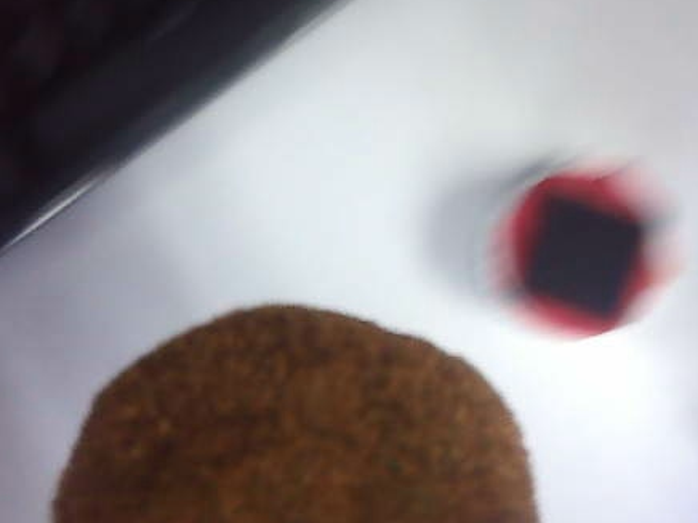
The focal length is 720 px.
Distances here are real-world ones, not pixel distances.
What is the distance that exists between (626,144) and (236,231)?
0.471 feet

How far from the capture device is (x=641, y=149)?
0.26 m

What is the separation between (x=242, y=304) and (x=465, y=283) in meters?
0.08

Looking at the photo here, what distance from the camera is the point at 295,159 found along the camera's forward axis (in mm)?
255

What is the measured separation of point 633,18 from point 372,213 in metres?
0.12

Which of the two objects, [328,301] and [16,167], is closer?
[16,167]

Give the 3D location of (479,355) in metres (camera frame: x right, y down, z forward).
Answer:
(0.047, 0.034, 0.263)

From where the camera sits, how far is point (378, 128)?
0.26 meters

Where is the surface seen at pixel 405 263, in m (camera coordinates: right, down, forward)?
(0.020, 0.001, 0.259)

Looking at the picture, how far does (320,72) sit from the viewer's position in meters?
0.25

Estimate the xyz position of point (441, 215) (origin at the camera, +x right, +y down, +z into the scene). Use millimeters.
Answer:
(33, -17, 258)

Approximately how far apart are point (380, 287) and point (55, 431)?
122 millimetres

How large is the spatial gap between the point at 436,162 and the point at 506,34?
0.170 ft

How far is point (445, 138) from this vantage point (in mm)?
255

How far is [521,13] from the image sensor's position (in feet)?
0.82

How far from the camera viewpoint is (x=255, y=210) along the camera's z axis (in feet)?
0.84

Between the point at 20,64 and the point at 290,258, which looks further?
the point at 290,258

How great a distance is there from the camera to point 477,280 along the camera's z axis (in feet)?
0.86

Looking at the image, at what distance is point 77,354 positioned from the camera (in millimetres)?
259

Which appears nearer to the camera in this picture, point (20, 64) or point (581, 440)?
point (20, 64)

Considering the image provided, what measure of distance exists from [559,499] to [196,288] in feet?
0.50
